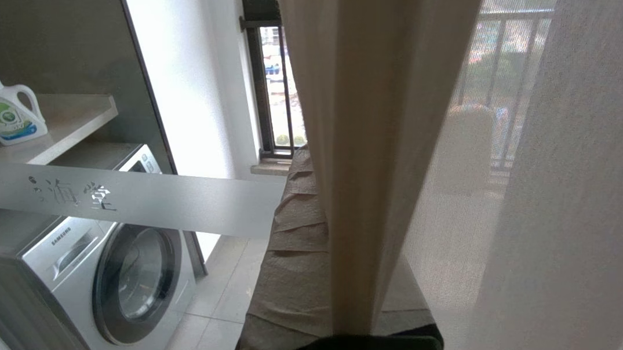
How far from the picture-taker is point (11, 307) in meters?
0.90

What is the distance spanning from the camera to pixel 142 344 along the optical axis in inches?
51.88

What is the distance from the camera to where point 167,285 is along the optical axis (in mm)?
1437

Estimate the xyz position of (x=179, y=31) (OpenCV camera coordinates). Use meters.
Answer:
(-0.539, -0.585, 1.502)

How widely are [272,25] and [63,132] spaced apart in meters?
1.03

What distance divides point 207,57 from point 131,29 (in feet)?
1.74

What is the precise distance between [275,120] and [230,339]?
1.15 meters

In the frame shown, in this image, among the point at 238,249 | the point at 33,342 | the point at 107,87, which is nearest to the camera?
the point at 33,342

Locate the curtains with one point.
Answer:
[362,132]

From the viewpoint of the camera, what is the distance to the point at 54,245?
0.97 m

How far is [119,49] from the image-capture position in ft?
4.10

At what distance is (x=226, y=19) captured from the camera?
5.683ft

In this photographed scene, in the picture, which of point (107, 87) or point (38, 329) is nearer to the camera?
point (38, 329)

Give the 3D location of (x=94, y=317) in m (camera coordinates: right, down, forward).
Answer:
(-0.650, 0.429, 1.094)

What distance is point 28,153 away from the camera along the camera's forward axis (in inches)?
44.56

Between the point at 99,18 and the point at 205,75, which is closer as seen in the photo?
the point at 99,18

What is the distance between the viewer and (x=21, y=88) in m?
1.17

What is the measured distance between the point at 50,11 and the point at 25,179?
111.2 cm
